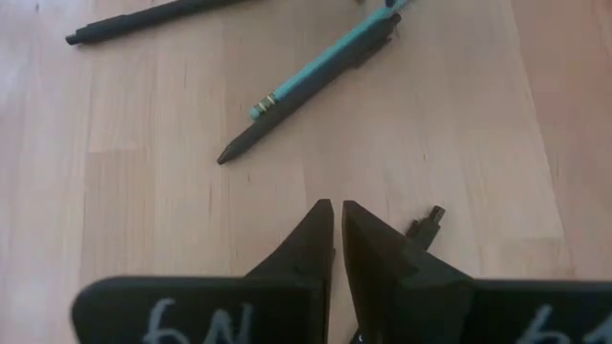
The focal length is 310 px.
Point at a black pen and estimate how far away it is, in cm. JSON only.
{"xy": [370, 39], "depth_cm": 19.7}
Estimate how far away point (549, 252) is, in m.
0.17
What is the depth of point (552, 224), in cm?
17.2
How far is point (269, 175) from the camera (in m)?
0.19
